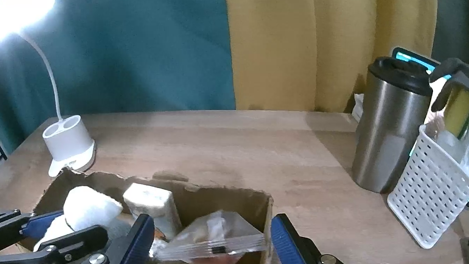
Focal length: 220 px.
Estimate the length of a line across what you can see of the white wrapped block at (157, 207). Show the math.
Actual size ≈ 6.5 cm
Edge pixels: (127, 187), (181, 223)
Apparent size = √((181 - 127)² + (223 - 187)²) = 65 px
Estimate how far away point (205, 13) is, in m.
0.31
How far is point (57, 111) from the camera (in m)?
0.32
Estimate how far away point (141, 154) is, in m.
0.36
